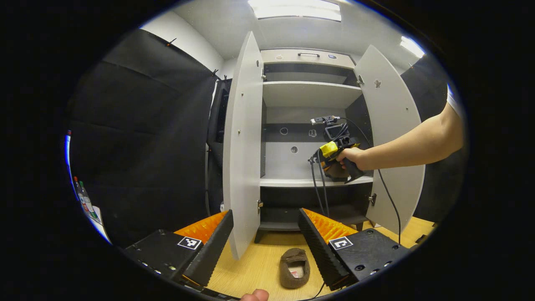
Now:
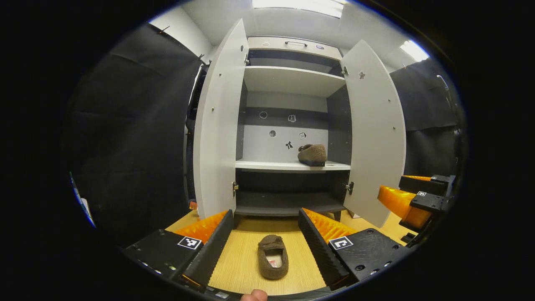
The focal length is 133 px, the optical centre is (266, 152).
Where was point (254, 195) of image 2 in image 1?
[278, 211]
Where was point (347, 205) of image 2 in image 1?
[369, 216]
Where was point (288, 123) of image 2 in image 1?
[309, 138]
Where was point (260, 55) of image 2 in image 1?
[275, 69]
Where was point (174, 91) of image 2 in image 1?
[192, 108]
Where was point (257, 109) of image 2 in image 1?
[277, 125]
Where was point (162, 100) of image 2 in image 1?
[180, 117]
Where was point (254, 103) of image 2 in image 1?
[274, 119]
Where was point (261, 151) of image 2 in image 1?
[283, 168]
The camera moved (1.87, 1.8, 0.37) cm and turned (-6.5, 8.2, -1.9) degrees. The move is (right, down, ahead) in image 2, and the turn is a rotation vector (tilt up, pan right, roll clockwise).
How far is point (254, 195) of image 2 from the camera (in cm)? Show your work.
In image 1: (278, 211)
Lens distortion: too large to triangulate
Depth by eye ≈ 64.3 cm
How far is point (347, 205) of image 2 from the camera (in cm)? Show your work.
In image 1: (369, 216)
Lens distortion: too large to triangulate
Depth by eye ≈ 46.6 cm
